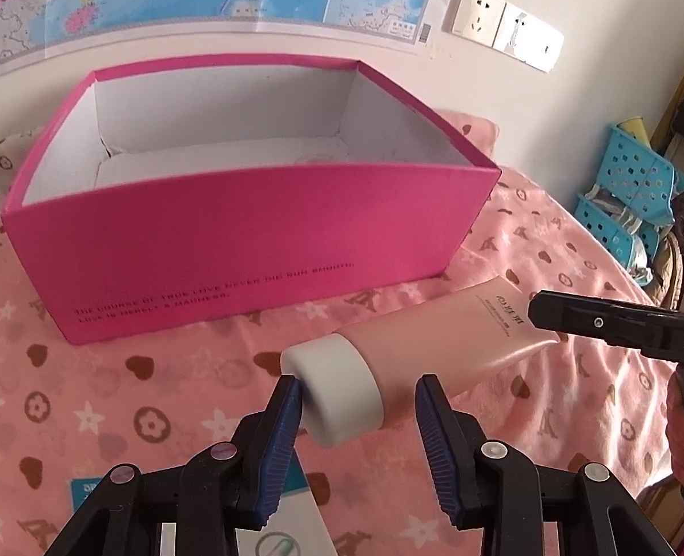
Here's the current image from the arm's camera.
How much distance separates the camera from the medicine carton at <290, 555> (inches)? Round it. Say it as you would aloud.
four inches
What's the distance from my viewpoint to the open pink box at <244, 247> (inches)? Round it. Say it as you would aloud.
seven inches
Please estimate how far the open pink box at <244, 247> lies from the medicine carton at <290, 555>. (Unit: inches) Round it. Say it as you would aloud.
six inches
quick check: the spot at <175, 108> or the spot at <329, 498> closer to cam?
the spot at <329, 498>
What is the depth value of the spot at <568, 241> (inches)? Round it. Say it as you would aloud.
fifteen inches
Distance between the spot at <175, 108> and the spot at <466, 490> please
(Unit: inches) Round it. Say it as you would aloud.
fifteen inches
